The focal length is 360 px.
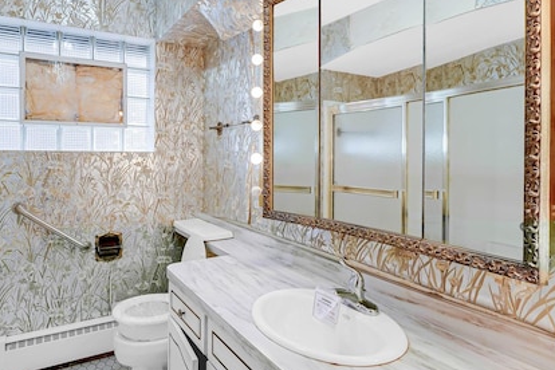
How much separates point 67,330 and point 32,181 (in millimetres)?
959

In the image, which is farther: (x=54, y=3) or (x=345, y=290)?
(x=54, y=3)

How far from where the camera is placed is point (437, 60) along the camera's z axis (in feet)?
3.63

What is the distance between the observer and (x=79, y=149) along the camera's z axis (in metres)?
2.19

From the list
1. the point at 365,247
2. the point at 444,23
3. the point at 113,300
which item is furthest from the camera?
the point at 113,300

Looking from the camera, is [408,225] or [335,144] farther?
[335,144]

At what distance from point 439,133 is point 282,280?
78 cm

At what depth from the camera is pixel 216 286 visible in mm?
1349

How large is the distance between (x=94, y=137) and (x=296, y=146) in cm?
147

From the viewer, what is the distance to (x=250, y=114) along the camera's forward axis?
2058 millimetres

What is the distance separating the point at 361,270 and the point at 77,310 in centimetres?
186

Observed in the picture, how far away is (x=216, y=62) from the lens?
2399 millimetres

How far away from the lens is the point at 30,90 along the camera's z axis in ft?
6.62

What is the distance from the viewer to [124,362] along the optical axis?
180 cm

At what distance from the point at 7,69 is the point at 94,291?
4.91ft

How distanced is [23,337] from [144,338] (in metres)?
0.84

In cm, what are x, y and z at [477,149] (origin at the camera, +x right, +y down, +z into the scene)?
(51, -9, 103)

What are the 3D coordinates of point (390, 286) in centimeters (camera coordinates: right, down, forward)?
(35, 33, 124)

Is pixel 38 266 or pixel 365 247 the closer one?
pixel 365 247

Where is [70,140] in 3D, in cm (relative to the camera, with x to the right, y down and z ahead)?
(-136, -29, 219)

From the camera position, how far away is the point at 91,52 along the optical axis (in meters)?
2.25

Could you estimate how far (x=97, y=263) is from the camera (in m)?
2.24

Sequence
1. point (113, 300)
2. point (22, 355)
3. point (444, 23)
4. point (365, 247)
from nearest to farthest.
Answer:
point (444, 23) < point (365, 247) < point (22, 355) < point (113, 300)
